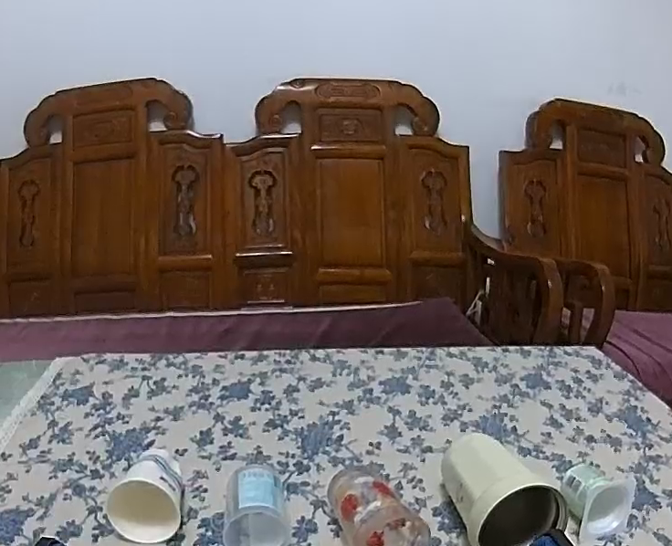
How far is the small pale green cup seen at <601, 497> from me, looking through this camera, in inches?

~19.0in.

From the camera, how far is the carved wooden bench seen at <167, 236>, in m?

~1.553m.

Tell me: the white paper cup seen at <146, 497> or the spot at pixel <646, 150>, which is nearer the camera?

The white paper cup seen at <146, 497>.

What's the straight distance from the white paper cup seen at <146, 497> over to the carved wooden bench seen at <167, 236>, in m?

~1.180m.

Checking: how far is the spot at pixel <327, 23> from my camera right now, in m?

~1.567m.

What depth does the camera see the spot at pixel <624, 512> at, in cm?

~48.9cm.

